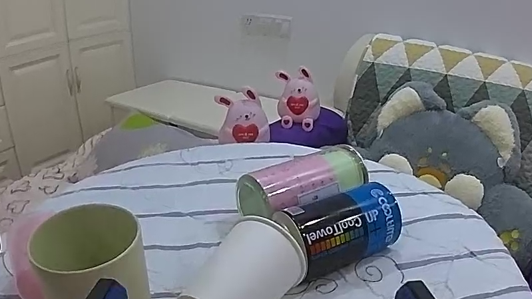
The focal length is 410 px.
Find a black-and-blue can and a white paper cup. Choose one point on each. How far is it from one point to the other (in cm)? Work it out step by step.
Black-and-blue can: pixel (341, 229), depth ≈ 33.5 cm
White paper cup: pixel (260, 259), depth ≈ 29.5 cm
Gap across the image ≈ 6.9 cm
Depth gap = 33.5 - 29.5 = 4.0 cm
Total distance = sqrt(gap across the image^2 + depth gap^2) = sqrt(6.9^2 + 4.0^2) = 8.0 cm
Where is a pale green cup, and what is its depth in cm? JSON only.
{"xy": [83, 244], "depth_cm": 27.8}
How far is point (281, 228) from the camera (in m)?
0.310
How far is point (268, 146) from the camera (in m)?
0.611
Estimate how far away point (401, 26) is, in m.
1.171
